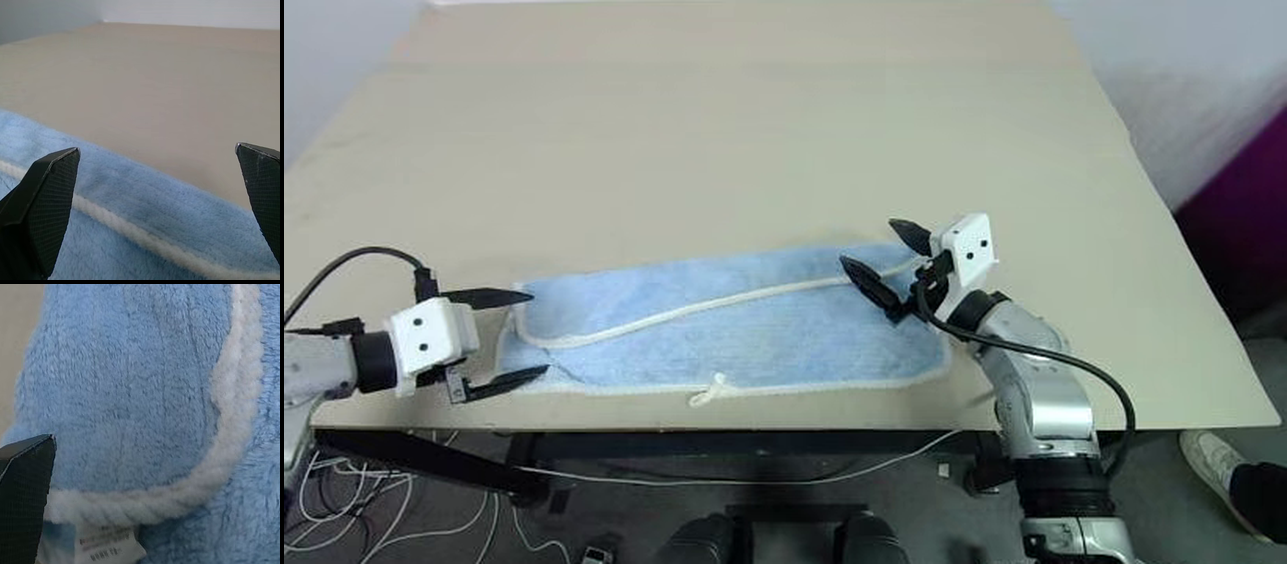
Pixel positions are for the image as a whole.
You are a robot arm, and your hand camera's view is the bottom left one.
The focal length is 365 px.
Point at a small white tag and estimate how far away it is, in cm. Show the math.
Location: (109, 549)
Edges: (75, 552), (146, 552)
Span in the image = 146 − 75 = 71 px
True span ≈ 1.8 cm
Distance = focal length × true span ÷ span in the image = 365 × 1.8 ÷ 71 = 9.3 cm
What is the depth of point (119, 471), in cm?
9.9
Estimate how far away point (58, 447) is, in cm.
11.2
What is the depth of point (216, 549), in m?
0.09
